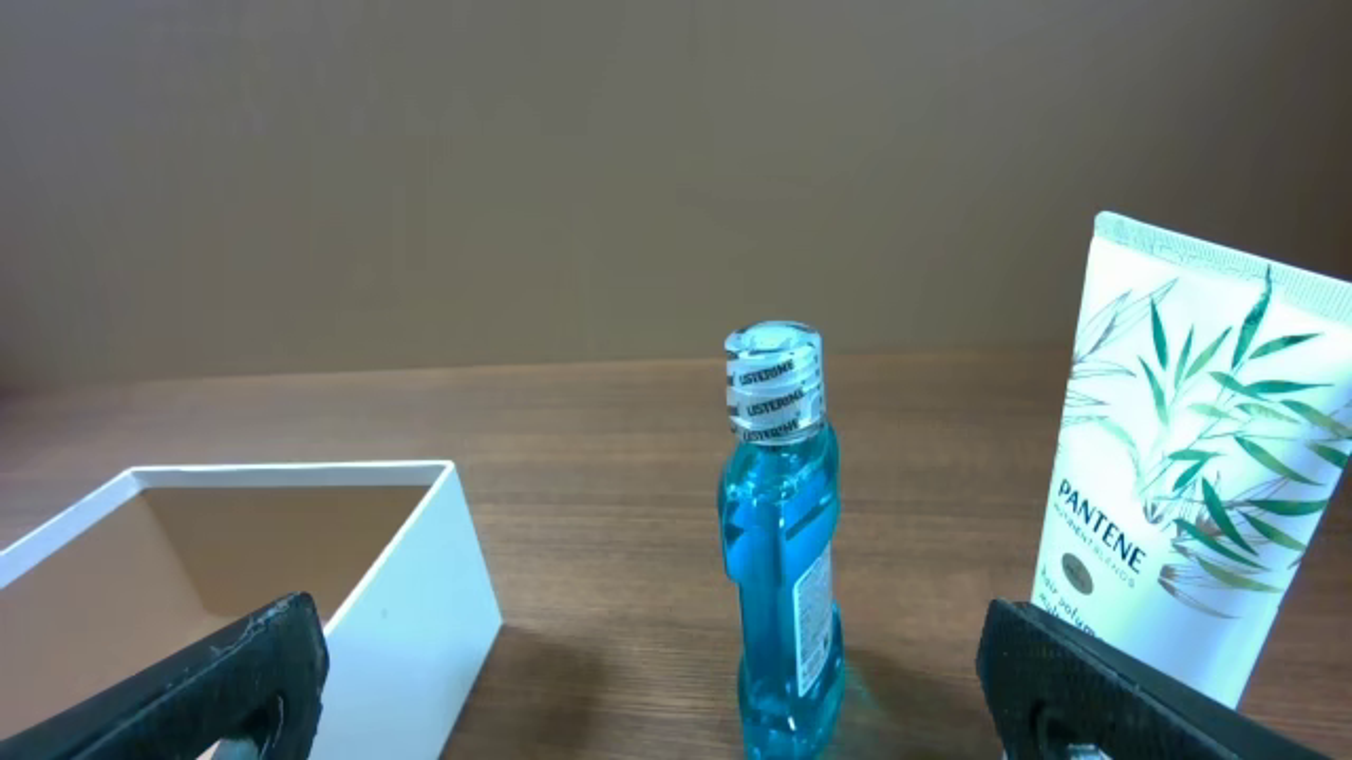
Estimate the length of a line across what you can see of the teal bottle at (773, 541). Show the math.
Actual size: about 3.6 cm
Edges: (724, 542), (831, 540)
Apparent size = sqrt((831 - 724)^2 + (542 - 540)^2) = 107 px
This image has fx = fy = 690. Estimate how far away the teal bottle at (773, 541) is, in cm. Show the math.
Depth = focal length * actual size / apparent size = 690 * 3.6 / 107 = 23.2 cm
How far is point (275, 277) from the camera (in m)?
0.68
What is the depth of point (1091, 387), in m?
0.17
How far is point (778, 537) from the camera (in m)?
0.22
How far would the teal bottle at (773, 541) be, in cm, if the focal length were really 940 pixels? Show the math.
Depth = focal length * actual size / apparent size = 940 * 3.6 / 107 = 31.6 cm
